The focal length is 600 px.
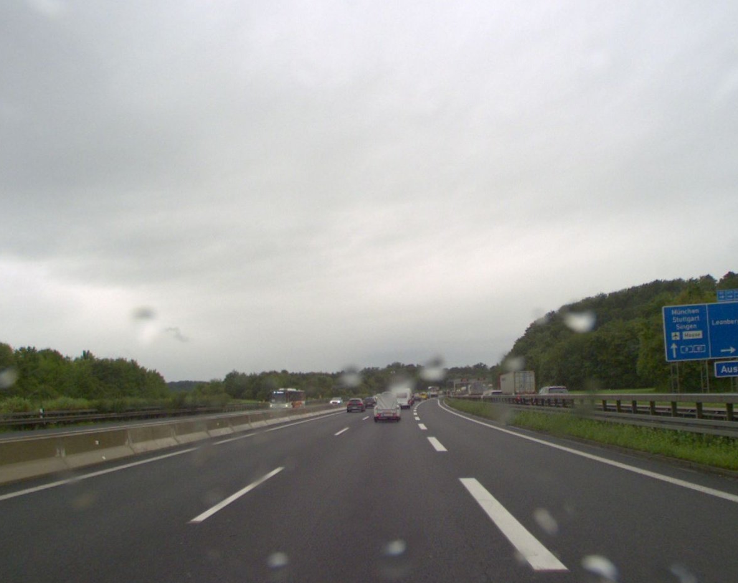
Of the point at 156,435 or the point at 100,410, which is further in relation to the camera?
the point at 100,410

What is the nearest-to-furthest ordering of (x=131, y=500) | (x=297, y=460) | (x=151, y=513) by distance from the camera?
(x=151, y=513)
(x=131, y=500)
(x=297, y=460)

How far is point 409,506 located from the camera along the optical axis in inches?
321

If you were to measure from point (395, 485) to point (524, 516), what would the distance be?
3154 mm

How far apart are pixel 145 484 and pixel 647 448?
1182 cm

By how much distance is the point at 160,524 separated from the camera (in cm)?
720

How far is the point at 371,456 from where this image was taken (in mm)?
15507

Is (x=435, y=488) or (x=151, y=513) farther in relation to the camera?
(x=435, y=488)

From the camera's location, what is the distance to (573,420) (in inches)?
861

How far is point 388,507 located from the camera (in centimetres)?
801

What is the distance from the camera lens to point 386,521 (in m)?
7.10

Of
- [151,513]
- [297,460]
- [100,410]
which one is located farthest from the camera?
[100,410]

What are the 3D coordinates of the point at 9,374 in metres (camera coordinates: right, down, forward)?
(-46.54, 10.75, 78.06)

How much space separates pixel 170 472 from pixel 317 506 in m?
5.84

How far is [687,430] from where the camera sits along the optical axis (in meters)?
13.7

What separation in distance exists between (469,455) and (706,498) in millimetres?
7444

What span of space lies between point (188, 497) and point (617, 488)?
22.5 feet

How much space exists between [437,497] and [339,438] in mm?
14518

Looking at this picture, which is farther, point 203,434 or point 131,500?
point 203,434

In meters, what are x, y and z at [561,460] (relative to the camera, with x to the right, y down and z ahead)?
(4.43, 3.84, 13.39)

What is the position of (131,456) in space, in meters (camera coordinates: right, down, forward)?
(-6.64, 4.54, 16.43)

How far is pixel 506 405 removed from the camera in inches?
1500

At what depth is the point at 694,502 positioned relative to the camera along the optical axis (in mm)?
7953
